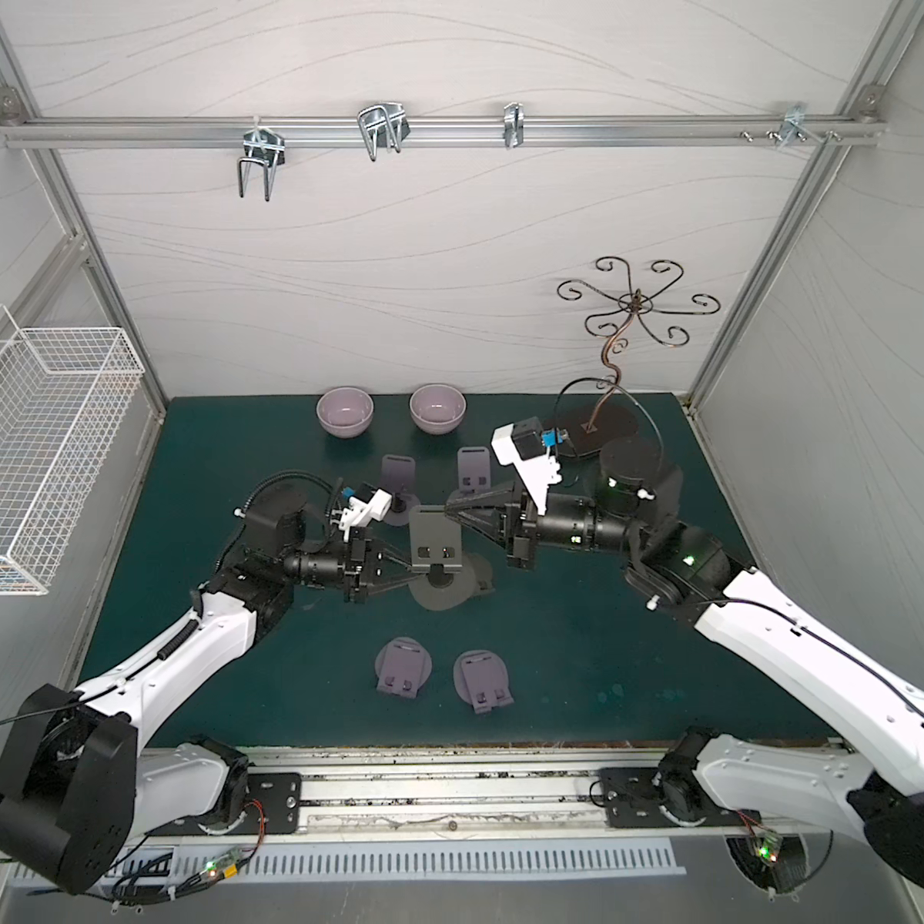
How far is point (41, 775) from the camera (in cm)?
43.8
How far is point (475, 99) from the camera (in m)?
0.819
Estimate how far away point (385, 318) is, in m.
1.116
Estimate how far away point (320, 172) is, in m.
0.889
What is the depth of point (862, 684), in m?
0.434
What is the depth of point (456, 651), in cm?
88.6
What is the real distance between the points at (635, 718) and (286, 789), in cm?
49.7
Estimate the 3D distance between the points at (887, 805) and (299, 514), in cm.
58.0
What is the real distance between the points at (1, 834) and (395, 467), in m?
0.690
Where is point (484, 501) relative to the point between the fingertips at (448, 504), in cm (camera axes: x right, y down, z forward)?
3.6, -0.6, -3.3
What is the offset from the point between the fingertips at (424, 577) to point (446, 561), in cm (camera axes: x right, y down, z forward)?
2.4, -3.0, -5.3
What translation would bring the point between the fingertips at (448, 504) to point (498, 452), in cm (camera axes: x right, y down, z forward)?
4.4, -5.8, -7.4
